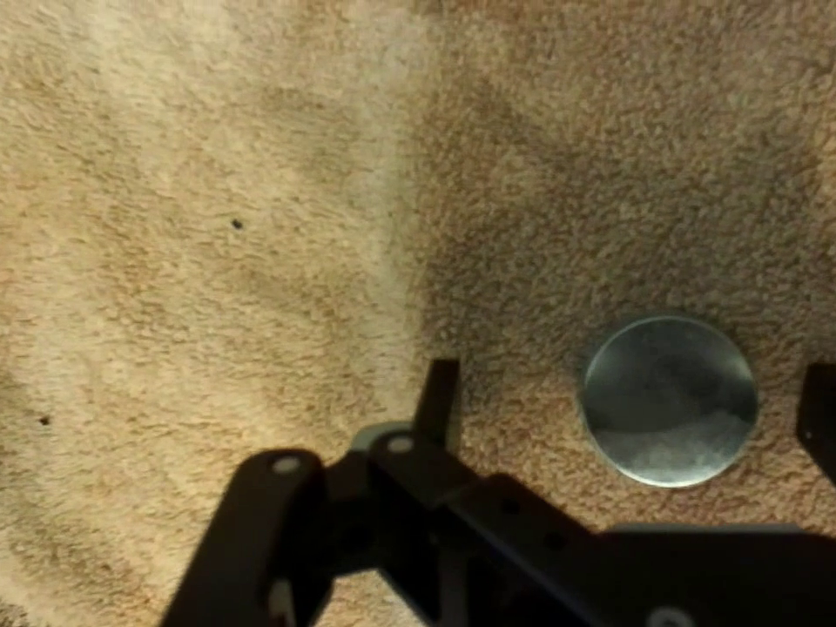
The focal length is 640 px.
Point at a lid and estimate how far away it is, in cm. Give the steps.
Pixel: (670, 406)
Opposite edges: (625, 326), (714, 474)
Size in the image = √((714 − 625)² + (474 − 326)²) = 173 px
Physical size ≈ 4.2 cm
Depth = focal length × physical size ÷ size in the image = 640 × 4.2 ÷ 173 = 15.5 cm
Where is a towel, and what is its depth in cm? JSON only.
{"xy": [207, 139], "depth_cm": 18.3}
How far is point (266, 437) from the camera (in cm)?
18.4
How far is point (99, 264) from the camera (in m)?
0.190
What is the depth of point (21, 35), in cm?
19.2
